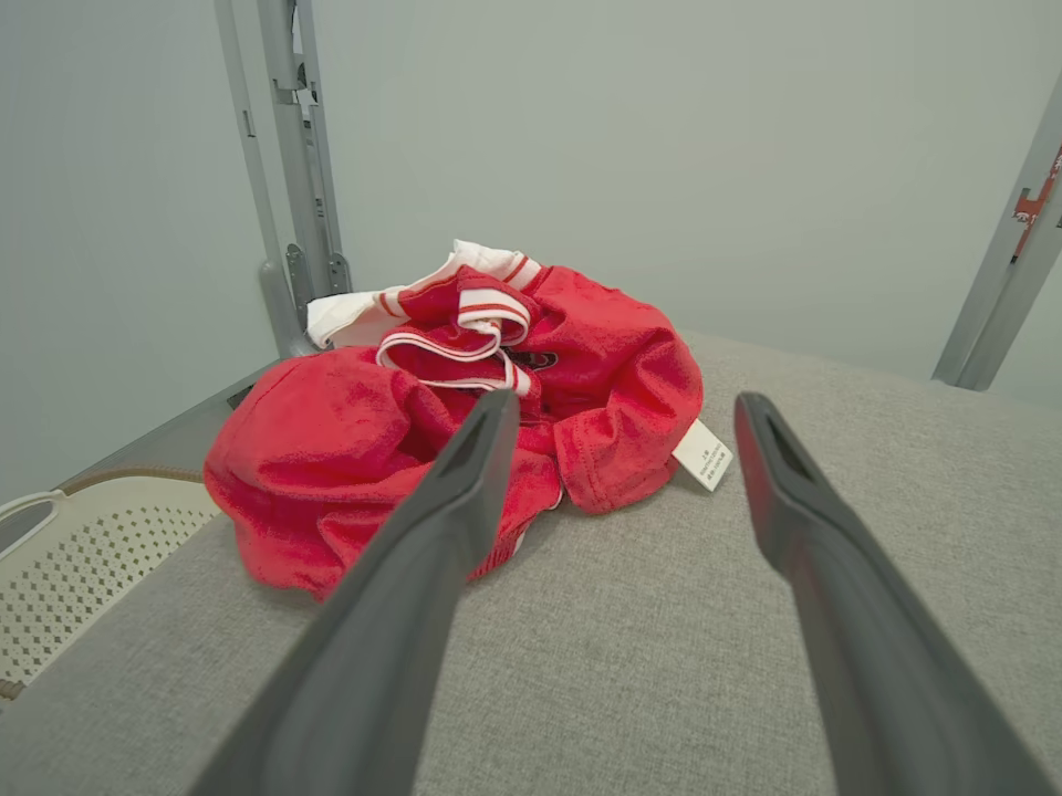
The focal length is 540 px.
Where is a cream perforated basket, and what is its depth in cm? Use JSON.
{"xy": [19, 622], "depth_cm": 50.3}
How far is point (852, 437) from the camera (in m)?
0.353
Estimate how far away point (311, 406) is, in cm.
23.8
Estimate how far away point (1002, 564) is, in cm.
26.6
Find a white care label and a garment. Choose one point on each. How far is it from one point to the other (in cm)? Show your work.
White care label: pixel (703, 454), depth ≈ 29.3 cm
Garment: pixel (506, 324), depth ≈ 29.2 cm
Offset in the image plane ≈ 12.8 cm
Depth offset = 29.3 - 29.2 = 0.1 cm
Total distance = sqrt(offset in the image plane^2 + depth offset^2) = sqrt(12.8^2 + 0.1^2) = 12.8 cm
